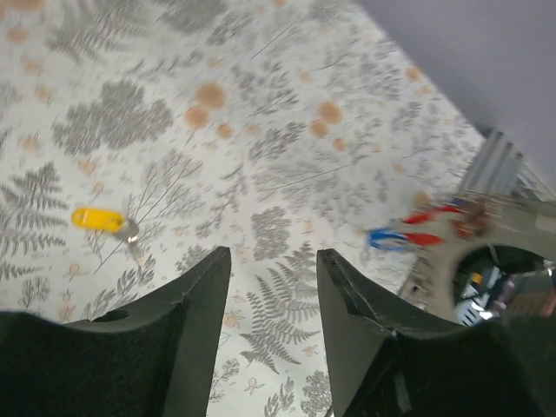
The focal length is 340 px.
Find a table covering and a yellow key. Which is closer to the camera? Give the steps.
Table covering: pixel (130, 122), depth ≈ 39.5 cm
Yellow key: pixel (95, 219), depth ≈ 34.6 cm
Compare the depths: 34.6 < 39.5
Closer to the camera: yellow key
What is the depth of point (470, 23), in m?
0.583
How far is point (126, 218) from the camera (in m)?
0.361
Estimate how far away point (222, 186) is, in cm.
41.4
